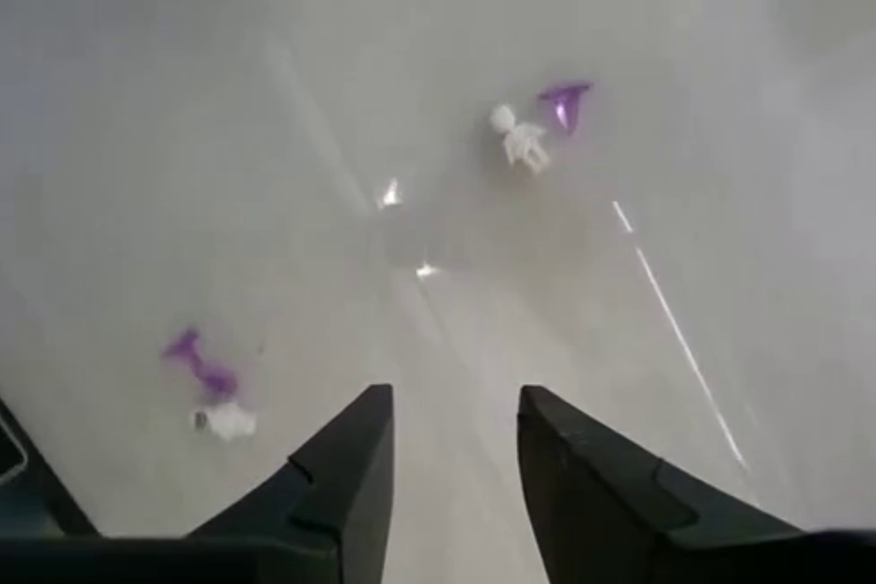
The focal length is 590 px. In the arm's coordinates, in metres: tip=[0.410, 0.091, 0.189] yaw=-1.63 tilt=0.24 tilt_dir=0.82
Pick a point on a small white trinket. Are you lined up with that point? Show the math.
Small white trinket: at (521, 133)
Going straight down, the gripper lands at: (506, 281)
Error right in the image ≈ 0.004 m
Error up in the image ≈ 0.069 m
Image right, in the arm's axes = (cos(yaw), sin(yaw)) = (cos(-1.63), sin(-1.63)) = (-0.059, -0.998)
Image up, in the arm's axes = (-sin(yaw), cos(yaw)) = (0.998, -0.059)
Move = error right × image right + error up × image up = 0.004 × (-0.059, -0.998) + 0.069 × (0.998, -0.059) = (0.069, -0.008) m
Target = tip + move = (0.410, 0.091) + (0.069, -0.008) = (0.479, 0.083) m
Distance to move = √(0.069² + (-0.008)²) = 0.069 m
Lined up (within 0.02 m)? 0.069 ≥ 0.02, so no
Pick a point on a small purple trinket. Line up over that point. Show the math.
Small purple trinket: at (562, 96)
Going straight down, the gripper lands at: (506, 281)
Error right in the image ≈ 0.022 m
Error up in the image ≈ 0.086 m
Image right, in the arm's axes = (cos(yaw), sin(yaw)) = (cos(-1.63), sin(-1.63)) = (-0.059, -0.998)
Image up, in the arm's axes = (-sin(yaw), cos(yaw)) = (0.998, -0.059)
Move = error right × image right + error up × image up = 0.022 × (-0.059, -0.998) + 0.086 × (0.998, -0.059) = (0.085, -0.027) m
Target = tip + move = (0.410, 0.091) + (0.085, -0.027) = (0.495, 0.064) m
Distance to move = √(0.085² + (-0.027)²) = 0.089 m
Lined up to begin with (within 0.02 m)? 0.089 ≥ 0.02, so no
